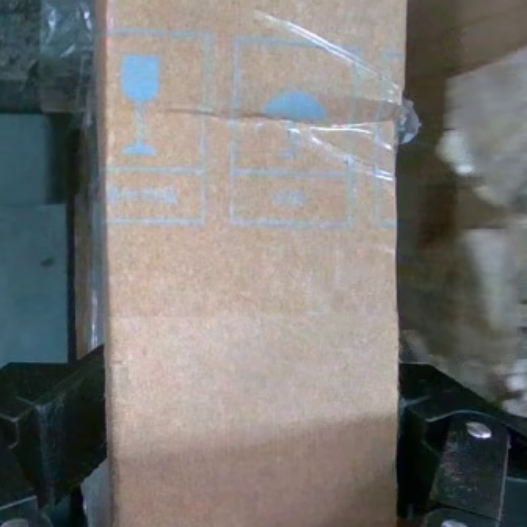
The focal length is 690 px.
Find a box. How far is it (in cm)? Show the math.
Location: (242, 290)
Edge pixels: (105, 281), (394, 281)
Apparent span = 394 - 105 = 289 px
Real span ≈ 5.2 cm
Depth = focal length · real span / apparent span = 690 · 5.2 / 289 = 12.4 cm
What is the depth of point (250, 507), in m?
0.12
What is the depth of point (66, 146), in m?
0.31
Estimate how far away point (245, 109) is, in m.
0.12
